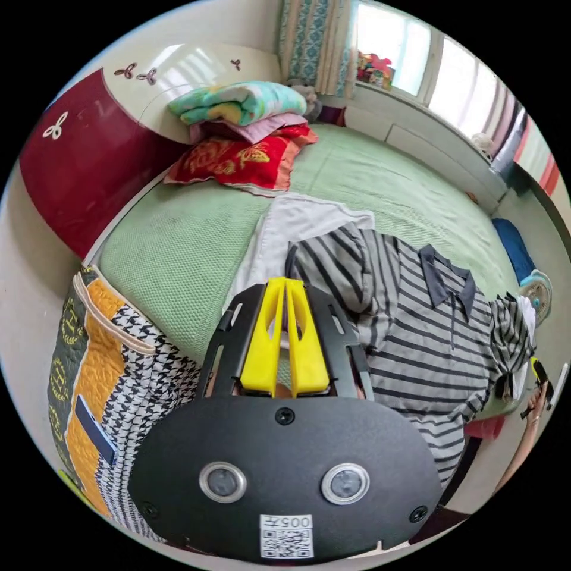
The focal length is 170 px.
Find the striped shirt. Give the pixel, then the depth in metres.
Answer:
(411, 339), 0.278 metres

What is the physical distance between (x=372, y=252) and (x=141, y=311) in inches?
19.83

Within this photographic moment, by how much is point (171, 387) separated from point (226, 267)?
31.1 centimetres

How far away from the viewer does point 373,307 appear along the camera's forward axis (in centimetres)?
26.4

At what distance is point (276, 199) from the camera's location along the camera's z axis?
1.172 feet

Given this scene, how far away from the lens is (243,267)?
312 mm

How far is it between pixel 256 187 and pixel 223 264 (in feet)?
0.88

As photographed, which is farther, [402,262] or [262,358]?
[402,262]

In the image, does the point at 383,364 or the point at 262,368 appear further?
the point at 383,364

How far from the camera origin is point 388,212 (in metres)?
0.42

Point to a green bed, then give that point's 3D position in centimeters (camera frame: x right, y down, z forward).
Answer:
(178, 249), at (-24.3, -9.1, 32.5)

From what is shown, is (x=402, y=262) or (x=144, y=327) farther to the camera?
(x=402, y=262)

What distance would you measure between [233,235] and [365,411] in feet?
1.24

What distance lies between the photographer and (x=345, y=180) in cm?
49.2

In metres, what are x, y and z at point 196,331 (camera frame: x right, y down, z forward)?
(-0.161, 0.074, 0.269)

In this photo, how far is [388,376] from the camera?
259 mm

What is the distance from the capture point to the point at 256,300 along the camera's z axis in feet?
0.33

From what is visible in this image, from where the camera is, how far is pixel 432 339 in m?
0.28

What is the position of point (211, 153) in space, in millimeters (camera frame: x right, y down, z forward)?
(-244, -441, 403)
